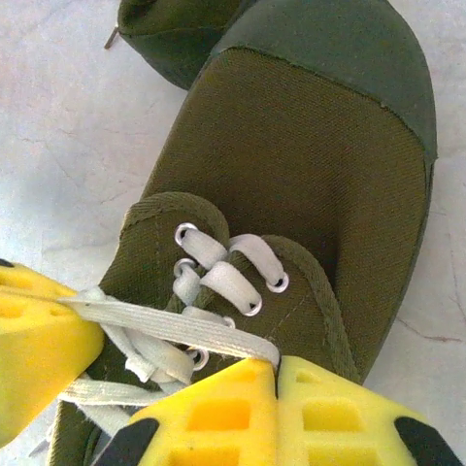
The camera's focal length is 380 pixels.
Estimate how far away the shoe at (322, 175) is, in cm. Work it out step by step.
True span ≈ 9.1 cm
Edge pixels: (175, 123), (427, 212)
Apparent span = √((427 − 175)² + (212 − 123)²) = 267 px
Depth = focal length × true span / apparent span = 380 × 9.1 / 267 = 13.0 cm
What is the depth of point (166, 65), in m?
0.19
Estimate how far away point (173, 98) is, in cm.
23.3
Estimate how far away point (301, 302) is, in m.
0.12
